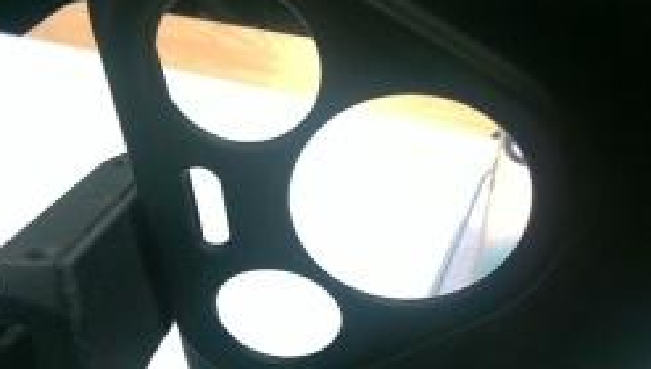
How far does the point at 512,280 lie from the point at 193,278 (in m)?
0.04

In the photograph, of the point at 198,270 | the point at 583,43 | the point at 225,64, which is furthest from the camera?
the point at 225,64

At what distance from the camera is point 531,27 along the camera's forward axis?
0.06 meters

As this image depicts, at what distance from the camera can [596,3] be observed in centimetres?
6.1

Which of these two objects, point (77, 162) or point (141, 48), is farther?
point (77, 162)

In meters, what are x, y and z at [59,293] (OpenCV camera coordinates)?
(-0.030, 0.013, 0.068)

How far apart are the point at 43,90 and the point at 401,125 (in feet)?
1.07

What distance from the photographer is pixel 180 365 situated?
322 mm

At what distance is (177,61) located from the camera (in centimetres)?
57.1

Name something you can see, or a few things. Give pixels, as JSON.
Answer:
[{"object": "phone case", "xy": [507, 196]}]

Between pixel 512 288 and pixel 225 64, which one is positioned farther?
pixel 225 64

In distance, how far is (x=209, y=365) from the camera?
3.55 inches

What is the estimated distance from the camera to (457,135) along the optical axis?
40.3 centimetres

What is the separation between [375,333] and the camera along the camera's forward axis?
8.3 cm

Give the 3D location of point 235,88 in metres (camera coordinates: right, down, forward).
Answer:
(-0.073, -0.080, 0.487)

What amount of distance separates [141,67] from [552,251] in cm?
5.8

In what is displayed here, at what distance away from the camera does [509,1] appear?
2.44 inches
